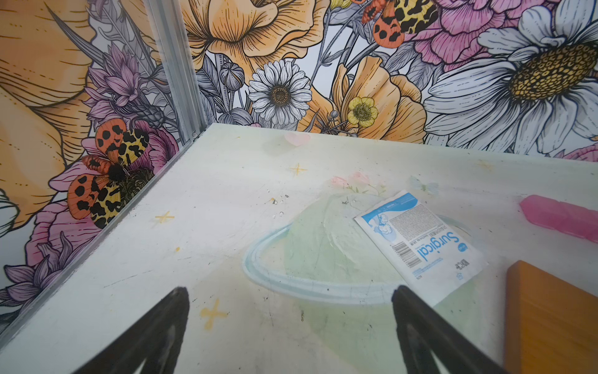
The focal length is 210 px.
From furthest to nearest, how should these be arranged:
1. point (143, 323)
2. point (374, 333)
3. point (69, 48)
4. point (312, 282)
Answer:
point (69, 48)
point (312, 282)
point (374, 333)
point (143, 323)

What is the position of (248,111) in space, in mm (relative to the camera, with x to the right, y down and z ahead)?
(-97, -143, 460)

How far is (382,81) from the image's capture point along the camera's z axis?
0.385m

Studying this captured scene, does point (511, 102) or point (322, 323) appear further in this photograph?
point (511, 102)

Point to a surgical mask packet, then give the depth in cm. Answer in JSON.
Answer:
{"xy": [420, 239], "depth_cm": 24.2}

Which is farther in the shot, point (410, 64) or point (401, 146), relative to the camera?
point (401, 146)

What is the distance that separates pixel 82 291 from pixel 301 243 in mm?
215

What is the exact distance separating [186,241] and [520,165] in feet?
1.807

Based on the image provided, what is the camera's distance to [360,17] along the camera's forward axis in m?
0.338

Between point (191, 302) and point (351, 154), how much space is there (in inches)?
12.34

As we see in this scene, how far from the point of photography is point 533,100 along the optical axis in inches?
14.42

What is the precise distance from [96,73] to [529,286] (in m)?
0.527

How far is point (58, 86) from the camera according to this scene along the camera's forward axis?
0.232 meters

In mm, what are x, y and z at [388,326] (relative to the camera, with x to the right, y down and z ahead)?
(84, 119, 184)

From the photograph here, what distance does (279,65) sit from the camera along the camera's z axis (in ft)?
1.304

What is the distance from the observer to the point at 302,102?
1.415ft

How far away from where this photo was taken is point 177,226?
0.841 ft

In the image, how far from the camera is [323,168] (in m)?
0.349
